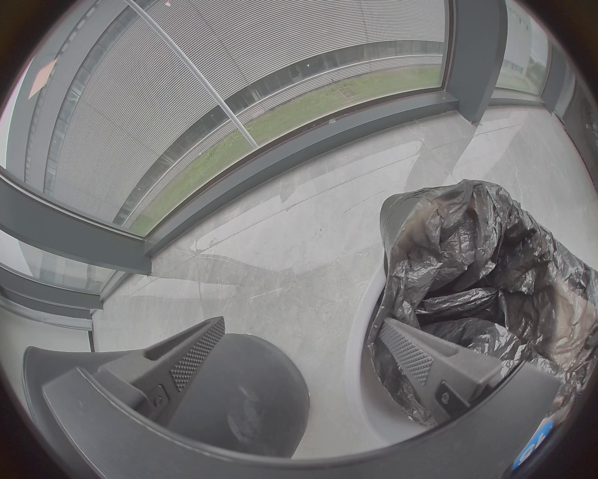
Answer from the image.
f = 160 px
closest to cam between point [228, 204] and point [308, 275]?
point [308, 275]

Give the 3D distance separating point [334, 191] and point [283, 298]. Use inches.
roughly 11.1 inches

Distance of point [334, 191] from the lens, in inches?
roughly 15.0 inches

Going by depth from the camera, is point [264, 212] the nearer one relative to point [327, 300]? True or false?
false

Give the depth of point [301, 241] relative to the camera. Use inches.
roughly 14.8 inches

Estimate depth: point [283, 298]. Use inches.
roughly 14.0 inches

